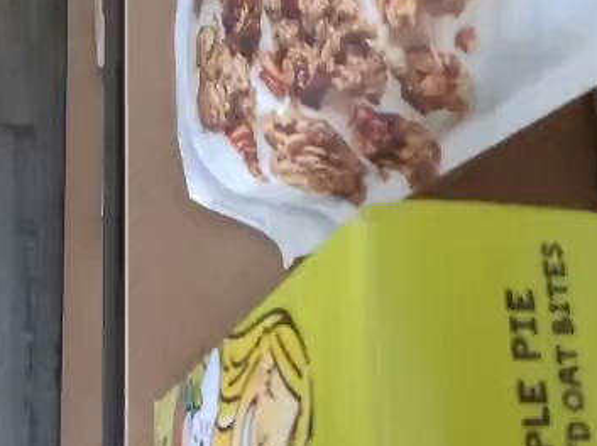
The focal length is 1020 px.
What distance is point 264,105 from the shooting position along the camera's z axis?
24.5 centimetres

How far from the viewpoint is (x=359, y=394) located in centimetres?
12.9

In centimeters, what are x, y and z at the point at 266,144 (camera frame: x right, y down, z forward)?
(-0.8, -1.9, 25.1)

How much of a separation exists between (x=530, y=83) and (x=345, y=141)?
5.6 centimetres

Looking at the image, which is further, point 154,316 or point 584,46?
point 154,316

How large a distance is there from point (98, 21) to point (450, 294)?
3.076 feet

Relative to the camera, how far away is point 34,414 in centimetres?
96.2

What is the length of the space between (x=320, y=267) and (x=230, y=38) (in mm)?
121

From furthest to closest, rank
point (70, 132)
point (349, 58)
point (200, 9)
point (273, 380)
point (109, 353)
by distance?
point (70, 132), point (109, 353), point (200, 9), point (349, 58), point (273, 380)

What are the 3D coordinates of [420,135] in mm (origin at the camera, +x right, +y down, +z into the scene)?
(25, -18, 217)

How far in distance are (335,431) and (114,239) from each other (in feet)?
0.647

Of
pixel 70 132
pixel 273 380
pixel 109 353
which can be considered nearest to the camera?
pixel 273 380

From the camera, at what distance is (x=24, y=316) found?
99.3 centimetres

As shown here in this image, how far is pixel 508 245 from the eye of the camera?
13.6 centimetres

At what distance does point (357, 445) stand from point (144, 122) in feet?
0.617

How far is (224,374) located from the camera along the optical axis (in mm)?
195

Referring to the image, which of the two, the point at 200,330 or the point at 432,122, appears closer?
the point at 432,122

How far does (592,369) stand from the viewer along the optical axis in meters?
0.133

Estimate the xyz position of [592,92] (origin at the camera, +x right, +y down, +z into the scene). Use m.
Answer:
(0.091, -0.040, 0.333)

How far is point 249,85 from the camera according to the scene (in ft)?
0.816

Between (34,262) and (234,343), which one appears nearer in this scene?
(234,343)

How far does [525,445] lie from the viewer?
0.127 metres
